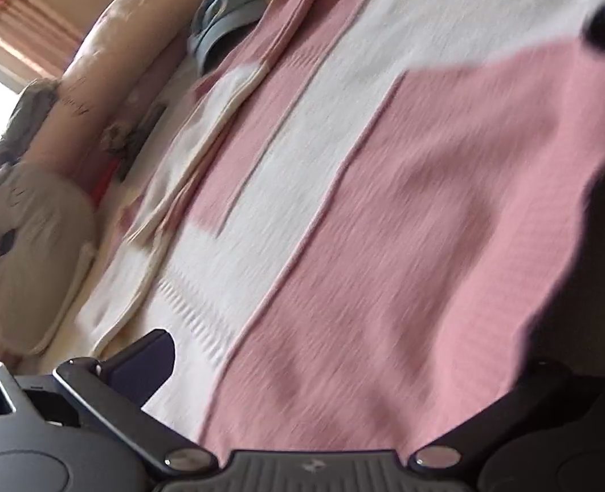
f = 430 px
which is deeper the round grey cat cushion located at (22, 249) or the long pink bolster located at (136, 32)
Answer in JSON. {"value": "long pink bolster"}
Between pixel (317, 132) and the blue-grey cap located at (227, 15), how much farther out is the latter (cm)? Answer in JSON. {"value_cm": 32.1}
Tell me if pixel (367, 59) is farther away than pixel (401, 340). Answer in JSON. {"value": true}
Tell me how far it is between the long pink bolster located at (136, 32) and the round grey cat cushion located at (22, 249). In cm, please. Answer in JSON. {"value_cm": 51.3}
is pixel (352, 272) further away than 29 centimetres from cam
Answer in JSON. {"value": false}
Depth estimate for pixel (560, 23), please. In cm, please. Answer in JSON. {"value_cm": 16.4}
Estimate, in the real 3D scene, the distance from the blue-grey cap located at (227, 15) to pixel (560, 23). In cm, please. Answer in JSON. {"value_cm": 56.2}
